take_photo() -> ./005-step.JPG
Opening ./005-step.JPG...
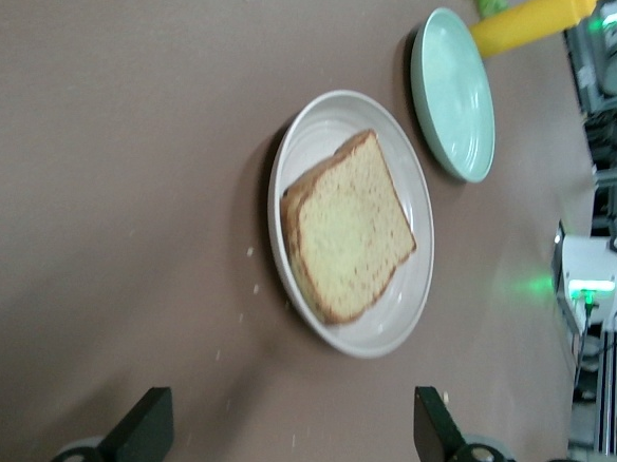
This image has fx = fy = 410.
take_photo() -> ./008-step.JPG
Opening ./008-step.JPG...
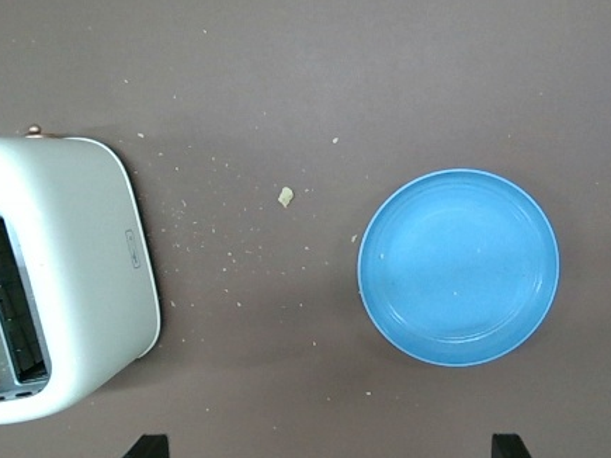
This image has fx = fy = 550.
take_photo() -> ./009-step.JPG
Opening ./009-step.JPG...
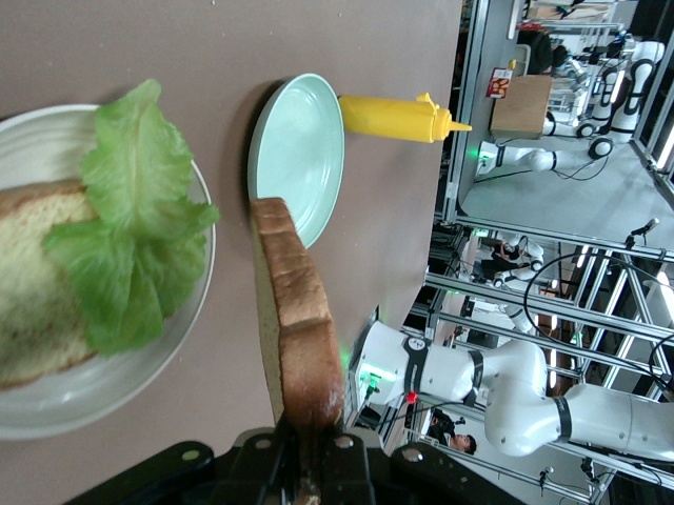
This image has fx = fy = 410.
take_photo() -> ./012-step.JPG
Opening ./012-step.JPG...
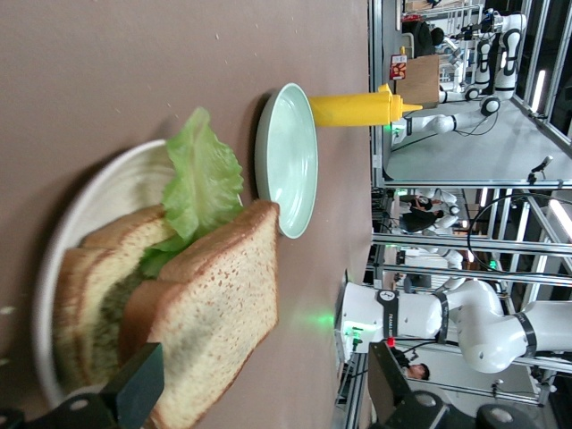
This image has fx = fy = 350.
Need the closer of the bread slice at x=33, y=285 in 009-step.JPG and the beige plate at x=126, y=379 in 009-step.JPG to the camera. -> The bread slice.
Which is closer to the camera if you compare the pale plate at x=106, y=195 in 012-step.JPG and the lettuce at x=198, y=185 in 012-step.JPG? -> The pale plate.
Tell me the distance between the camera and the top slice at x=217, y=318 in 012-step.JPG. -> 20.6 centimeters.
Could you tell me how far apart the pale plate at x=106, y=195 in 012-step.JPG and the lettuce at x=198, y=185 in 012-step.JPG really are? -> 5.8 centimeters.
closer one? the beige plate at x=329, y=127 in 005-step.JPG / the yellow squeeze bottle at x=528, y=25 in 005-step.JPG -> The beige plate.
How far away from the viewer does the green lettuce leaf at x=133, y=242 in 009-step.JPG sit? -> 26.4 centimeters.
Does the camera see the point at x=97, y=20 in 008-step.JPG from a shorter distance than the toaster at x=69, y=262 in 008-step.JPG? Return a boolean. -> False
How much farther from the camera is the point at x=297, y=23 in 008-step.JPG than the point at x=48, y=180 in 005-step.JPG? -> 35.0 centimeters.
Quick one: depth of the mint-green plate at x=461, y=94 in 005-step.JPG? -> 53.1 centimeters.
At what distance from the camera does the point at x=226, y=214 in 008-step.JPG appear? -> 56.8 centimeters.
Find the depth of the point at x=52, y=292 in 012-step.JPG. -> 16.7 centimeters.
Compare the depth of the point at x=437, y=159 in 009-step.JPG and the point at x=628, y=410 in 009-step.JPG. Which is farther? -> The point at x=437, y=159 in 009-step.JPG.
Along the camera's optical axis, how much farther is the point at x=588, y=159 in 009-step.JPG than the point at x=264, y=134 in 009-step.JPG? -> 210.6 centimeters.
